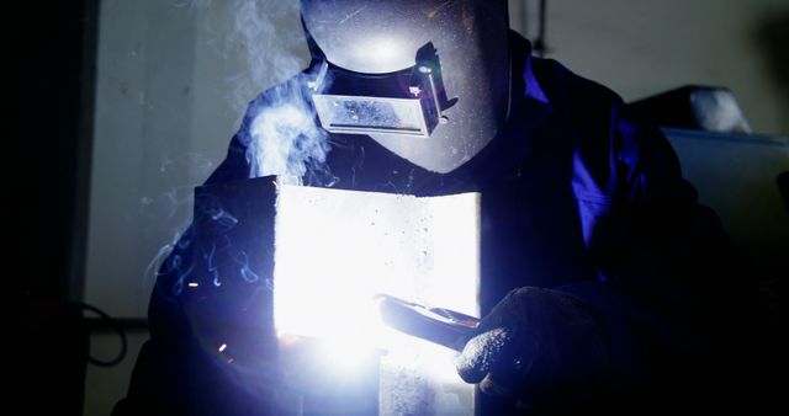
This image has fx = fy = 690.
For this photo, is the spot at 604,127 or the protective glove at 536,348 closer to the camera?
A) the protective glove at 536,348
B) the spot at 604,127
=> A
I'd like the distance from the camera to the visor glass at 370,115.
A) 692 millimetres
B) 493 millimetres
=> A
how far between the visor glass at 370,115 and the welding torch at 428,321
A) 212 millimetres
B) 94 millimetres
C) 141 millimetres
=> A
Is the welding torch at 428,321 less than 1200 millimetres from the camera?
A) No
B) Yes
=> B
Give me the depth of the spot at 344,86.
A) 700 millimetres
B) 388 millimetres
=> A
